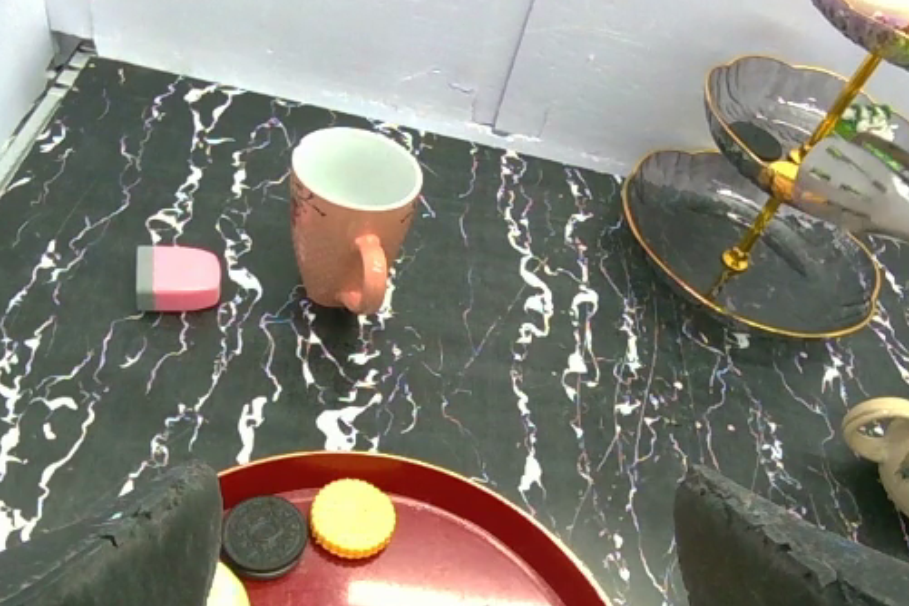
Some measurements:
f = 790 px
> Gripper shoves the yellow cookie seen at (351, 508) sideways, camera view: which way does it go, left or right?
Left
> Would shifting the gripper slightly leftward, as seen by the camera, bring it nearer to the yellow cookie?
Yes
